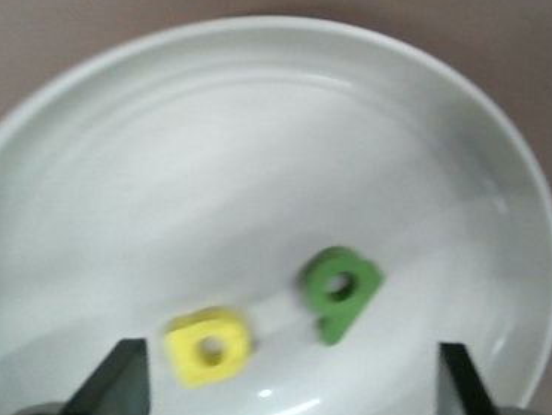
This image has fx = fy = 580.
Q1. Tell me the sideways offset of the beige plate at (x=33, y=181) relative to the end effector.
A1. 7.6 cm left or so.

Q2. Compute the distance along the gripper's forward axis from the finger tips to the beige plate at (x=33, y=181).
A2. 0.7 cm from the fingertips.

